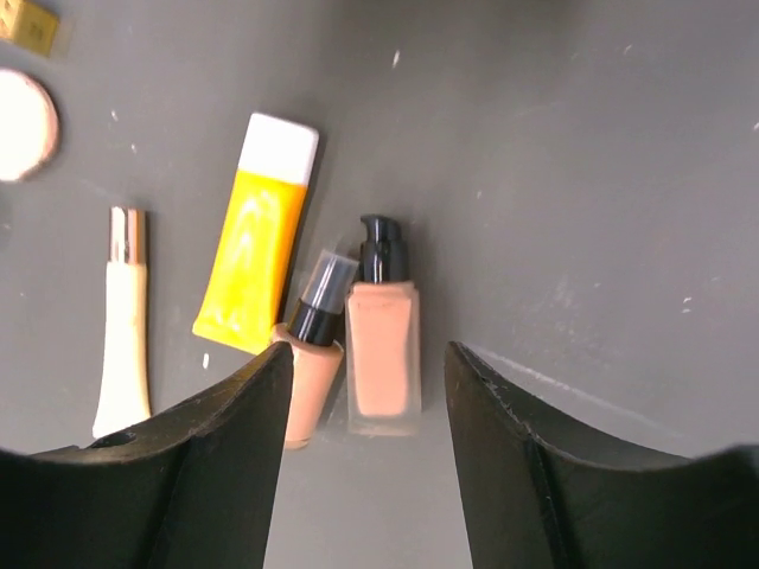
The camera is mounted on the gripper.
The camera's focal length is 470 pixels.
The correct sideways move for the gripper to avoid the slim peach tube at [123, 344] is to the right.
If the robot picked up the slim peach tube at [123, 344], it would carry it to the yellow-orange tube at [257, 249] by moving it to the right in the frame.
